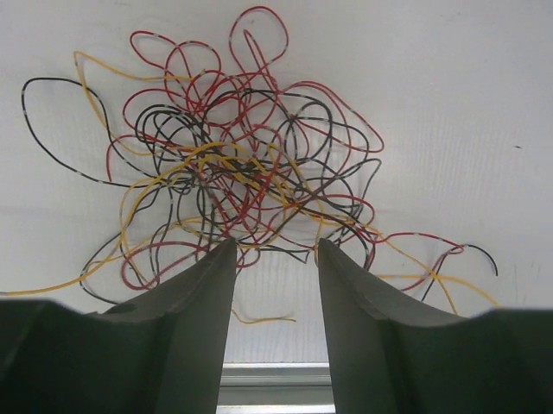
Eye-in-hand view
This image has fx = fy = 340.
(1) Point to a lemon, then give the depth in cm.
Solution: Not in this picture.
(2) please estimate depth for the spot at [269, 66]
Measure in cm. Number only.
Solution: 24.9
(3) Let me check the distance from the spot at [255, 29] to the short yellow scrap @ [263, 321]. Measure in cm. Number only.
Solution: 22.6
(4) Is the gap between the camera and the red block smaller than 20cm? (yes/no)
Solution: Not in this picture.
(5) please estimate depth for the spot at [435, 101]
Measure in cm. Number only.
Solution: 26.0
